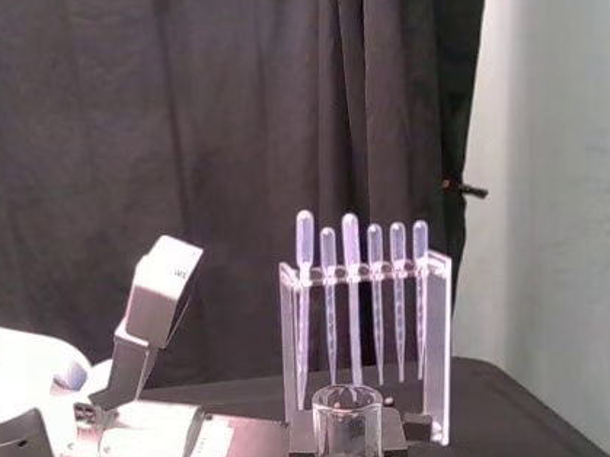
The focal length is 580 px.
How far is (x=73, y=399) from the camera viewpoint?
363 mm

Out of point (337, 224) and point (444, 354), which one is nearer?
point (444, 354)

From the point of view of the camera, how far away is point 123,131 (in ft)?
3.98

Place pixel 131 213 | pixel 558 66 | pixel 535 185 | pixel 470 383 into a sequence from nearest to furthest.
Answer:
pixel 470 383, pixel 558 66, pixel 535 185, pixel 131 213

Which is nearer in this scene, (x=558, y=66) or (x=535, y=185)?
(x=558, y=66)

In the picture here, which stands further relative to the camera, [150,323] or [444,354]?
[444,354]

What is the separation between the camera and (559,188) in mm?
1067

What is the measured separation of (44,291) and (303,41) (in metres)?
0.79

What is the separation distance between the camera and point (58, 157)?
1230 millimetres

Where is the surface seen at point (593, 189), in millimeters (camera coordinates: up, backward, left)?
(66, -971, -494)

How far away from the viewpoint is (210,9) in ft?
3.80

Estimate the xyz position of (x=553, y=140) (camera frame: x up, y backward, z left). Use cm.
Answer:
(16.7, -107.5, -47.1)

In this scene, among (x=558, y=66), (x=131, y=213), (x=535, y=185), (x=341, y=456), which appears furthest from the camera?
(x=131, y=213)

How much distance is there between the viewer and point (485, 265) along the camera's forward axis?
1.38 meters

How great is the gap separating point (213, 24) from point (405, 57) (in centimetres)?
46.8

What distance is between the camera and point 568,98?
40.26 inches

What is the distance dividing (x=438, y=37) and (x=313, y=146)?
0.32 meters

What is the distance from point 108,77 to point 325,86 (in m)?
0.48

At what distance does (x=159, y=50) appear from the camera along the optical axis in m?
1.18

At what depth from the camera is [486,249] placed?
1.37 metres

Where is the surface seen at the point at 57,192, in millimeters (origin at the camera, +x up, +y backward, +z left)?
(78, -1244, 536)

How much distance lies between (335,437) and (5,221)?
51.34 inches

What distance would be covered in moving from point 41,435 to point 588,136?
3.096 feet
